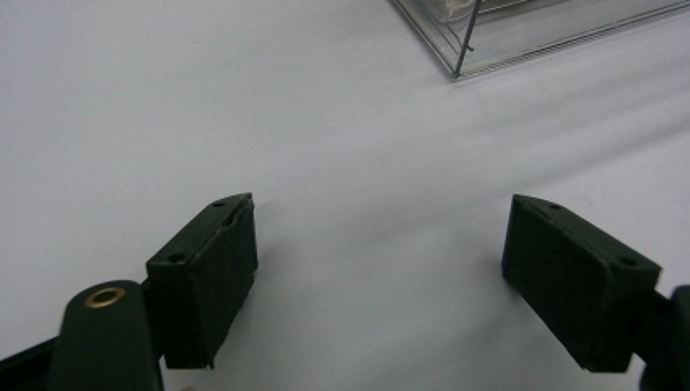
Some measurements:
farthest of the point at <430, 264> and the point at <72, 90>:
the point at <72, 90>
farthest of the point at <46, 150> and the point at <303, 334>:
the point at <46, 150>
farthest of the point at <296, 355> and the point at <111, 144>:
the point at <111, 144>
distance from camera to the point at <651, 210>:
11.3cm
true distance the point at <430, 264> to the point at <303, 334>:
4.2cm
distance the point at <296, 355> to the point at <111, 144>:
10.3cm
